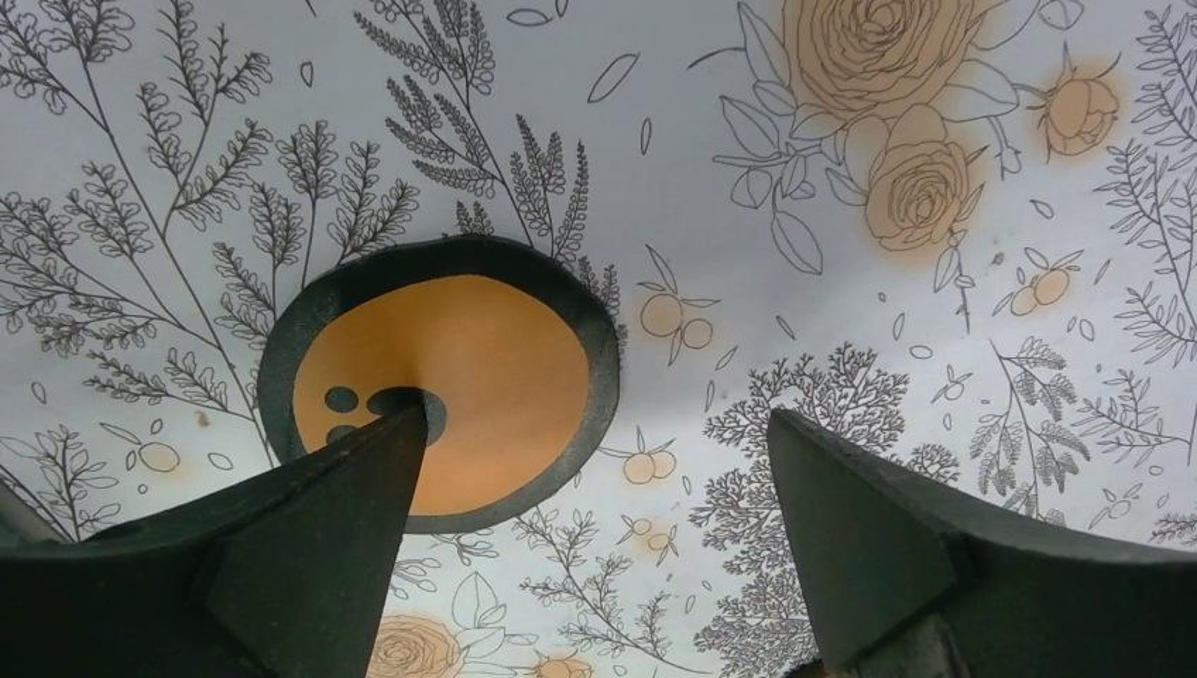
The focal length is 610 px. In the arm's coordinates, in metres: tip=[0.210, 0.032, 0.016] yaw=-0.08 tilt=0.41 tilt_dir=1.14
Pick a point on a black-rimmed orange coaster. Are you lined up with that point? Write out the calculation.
Black-rimmed orange coaster: at (455, 324)
Spot straight below the gripper: (588, 403)
Offset right in the image ≈ -0.030 m
Offset up in the image ≈ 0.025 m
Image right, in the arm's axes = (cos(yaw), sin(yaw)) = (cos(-0.08), sin(-0.08)) = (0.997, -0.080)
Image up, in the arm's axes = (-sin(yaw), cos(yaw)) = (0.080, 0.997)
Move = offset right × image right + offset up × image up = -0.030 × (0.997, -0.080) + 0.025 × (0.080, 0.997) = (-0.028, 0.027) m
New position = tip + move = (0.210, 0.032) + (-0.028, 0.027) = (0.182, 0.059) m
Length of the move = √((-0.028)² + 0.027²) = 0.039 m
Lined up (within 0.02 m)? 0.039 ≥ 0.02, so no
